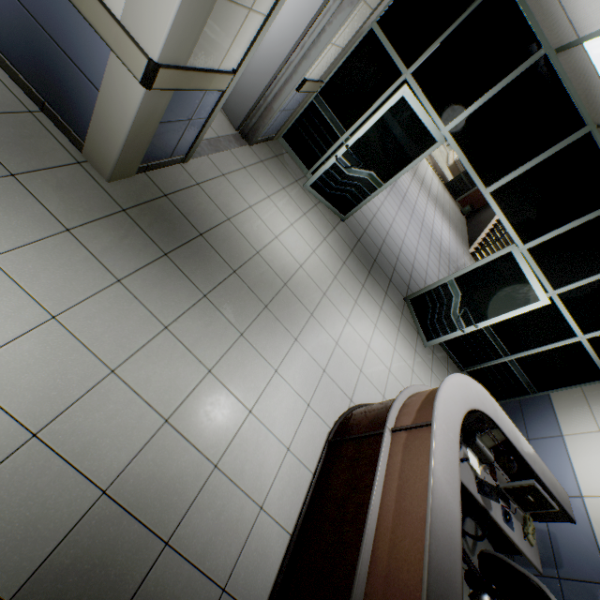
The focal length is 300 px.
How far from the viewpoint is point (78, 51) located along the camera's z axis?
2.10m

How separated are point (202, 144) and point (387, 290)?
3.79 meters

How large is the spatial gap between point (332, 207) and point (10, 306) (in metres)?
4.51

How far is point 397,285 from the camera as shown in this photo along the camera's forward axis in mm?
5934

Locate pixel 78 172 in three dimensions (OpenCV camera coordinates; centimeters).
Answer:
(-183, -106, 248)

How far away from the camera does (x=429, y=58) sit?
3912mm

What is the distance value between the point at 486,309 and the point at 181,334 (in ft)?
15.3

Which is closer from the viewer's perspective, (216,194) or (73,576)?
(73,576)

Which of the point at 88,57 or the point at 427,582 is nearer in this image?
the point at 427,582

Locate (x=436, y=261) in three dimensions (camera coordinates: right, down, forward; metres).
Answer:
(3.92, -1.12, 8.62)

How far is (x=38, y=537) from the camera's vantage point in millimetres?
1505

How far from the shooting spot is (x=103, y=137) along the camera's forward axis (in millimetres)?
2379

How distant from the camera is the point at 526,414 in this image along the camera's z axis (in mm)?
5680

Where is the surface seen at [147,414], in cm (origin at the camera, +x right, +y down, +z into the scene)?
(-105, 79, 206)

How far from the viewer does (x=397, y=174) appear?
4746 millimetres

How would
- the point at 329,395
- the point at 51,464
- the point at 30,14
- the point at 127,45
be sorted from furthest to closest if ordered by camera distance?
the point at 329,395, the point at 30,14, the point at 127,45, the point at 51,464

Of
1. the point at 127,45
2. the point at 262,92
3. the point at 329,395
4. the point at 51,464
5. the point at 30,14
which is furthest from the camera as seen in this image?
the point at 262,92

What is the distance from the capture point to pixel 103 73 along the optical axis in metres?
2.12

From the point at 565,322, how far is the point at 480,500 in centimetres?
364

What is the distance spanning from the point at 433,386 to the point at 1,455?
5.26 meters

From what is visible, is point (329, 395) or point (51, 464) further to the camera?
point (329, 395)

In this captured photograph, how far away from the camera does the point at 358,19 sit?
3.62m

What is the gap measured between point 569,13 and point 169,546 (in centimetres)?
517
